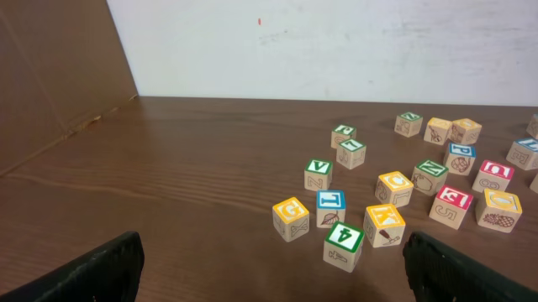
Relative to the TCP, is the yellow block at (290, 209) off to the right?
yes
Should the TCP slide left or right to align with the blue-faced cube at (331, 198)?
Looks like right.
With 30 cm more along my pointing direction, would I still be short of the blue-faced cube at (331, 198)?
no
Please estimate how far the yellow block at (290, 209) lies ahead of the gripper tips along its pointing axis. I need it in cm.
16.6 cm or so.
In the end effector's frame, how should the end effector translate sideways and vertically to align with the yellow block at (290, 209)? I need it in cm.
The alignment correction needed for the yellow block at (290, 209) in gripper coordinates is 2.1 cm to the right and 11.3 cm down.
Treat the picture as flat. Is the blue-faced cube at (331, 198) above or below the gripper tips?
In the picture, the blue-faced cube at (331, 198) is above the gripper tips.
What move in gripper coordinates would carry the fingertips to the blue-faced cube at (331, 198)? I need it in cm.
It's 6.8 cm to the right, 10.8 cm down and 17.9 cm forward.
